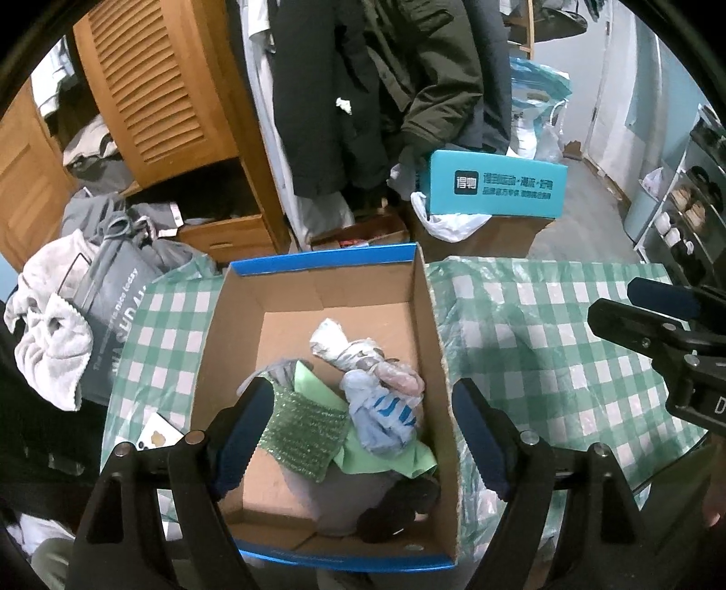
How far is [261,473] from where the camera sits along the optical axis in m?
0.270

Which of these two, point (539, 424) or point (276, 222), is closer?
point (539, 424)

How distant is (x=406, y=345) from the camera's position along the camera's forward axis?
13.63 inches

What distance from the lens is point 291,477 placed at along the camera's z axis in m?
0.236

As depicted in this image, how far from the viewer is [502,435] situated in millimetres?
72

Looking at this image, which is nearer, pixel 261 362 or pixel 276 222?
pixel 261 362

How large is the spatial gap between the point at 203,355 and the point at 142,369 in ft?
0.821

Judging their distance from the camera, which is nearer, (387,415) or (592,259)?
(387,415)

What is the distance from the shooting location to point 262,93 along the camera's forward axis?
44.7cm

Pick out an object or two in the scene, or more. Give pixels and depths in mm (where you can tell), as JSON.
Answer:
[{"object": "white towel", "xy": [50, 340]}, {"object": "light green cloth", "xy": [386, 456], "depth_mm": 219}, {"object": "green checked tablecloth", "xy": [545, 345], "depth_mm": 325}, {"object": "wooden wardrobe", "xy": [159, 90]}, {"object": "blue-sided cardboard box", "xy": [427, 317]}, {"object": "teal box", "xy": [495, 184], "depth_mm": 485}]

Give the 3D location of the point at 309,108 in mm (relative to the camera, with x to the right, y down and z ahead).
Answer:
(-99, -378, 428)

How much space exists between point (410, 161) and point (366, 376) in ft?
1.399

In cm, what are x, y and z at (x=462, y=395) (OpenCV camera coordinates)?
(4.1, 3.6, 10.3)

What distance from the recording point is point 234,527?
204 millimetres

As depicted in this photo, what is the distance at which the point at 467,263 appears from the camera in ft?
1.263

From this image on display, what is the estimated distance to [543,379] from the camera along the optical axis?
0.300 m

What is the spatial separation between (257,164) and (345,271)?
1.791ft

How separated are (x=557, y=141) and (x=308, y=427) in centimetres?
76.4
